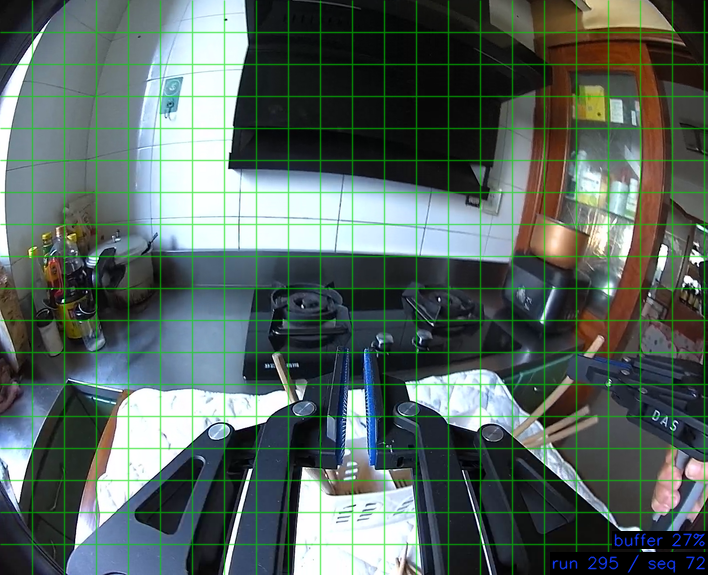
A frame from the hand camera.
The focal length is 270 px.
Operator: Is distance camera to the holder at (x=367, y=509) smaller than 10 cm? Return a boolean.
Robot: false
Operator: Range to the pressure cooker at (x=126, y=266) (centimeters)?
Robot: The depth is 55 cm.
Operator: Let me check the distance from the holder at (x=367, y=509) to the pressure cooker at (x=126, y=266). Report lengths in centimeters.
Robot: About 78 cm, straight-line.
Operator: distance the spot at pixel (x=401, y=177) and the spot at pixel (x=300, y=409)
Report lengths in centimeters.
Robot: It comes to 85 cm.
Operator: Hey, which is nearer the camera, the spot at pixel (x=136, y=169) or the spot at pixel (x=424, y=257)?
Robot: The spot at pixel (x=136, y=169) sits closer.
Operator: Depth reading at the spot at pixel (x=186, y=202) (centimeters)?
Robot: The spot at pixel (x=186, y=202) sits about 72 cm away.
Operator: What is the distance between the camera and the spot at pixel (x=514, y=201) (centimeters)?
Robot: Its depth is about 104 cm.
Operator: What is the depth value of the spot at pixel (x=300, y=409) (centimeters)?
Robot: 8 cm.
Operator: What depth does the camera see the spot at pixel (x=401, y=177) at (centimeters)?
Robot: Its depth is about 81 cm.
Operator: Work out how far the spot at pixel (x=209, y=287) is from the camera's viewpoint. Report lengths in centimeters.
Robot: I'd say 80 cm.
